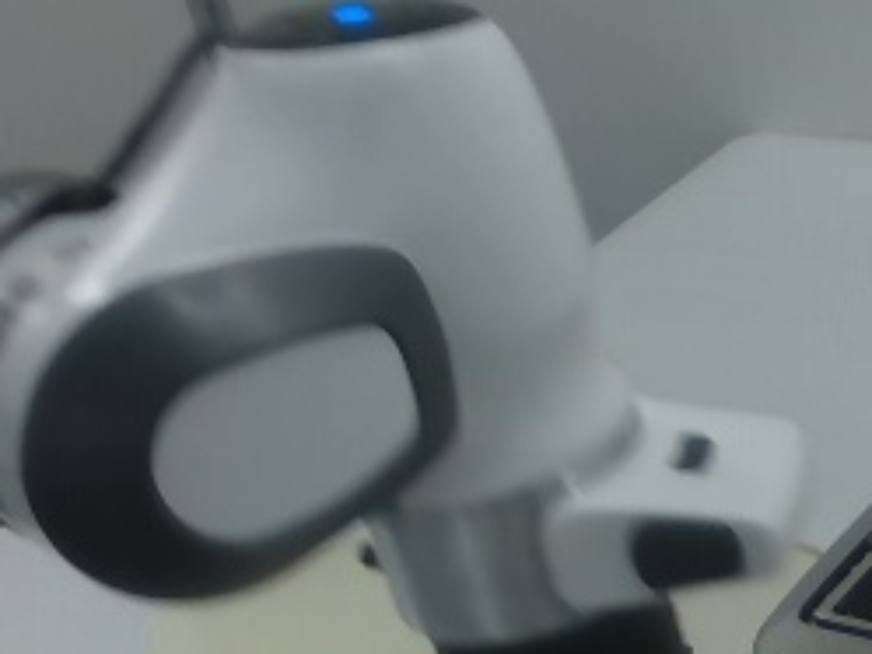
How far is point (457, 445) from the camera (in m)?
0.58
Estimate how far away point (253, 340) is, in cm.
51.5
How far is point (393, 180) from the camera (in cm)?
54.3
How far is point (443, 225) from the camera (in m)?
0.55
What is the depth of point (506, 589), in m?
0.60
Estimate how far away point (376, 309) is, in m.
0.53
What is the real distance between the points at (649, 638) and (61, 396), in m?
0.20
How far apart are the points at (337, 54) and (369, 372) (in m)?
0.08
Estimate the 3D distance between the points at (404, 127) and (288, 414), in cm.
8.0
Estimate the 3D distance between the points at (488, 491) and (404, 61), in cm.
12.0
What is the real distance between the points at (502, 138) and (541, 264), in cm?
3.6
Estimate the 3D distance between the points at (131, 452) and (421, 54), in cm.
12.6
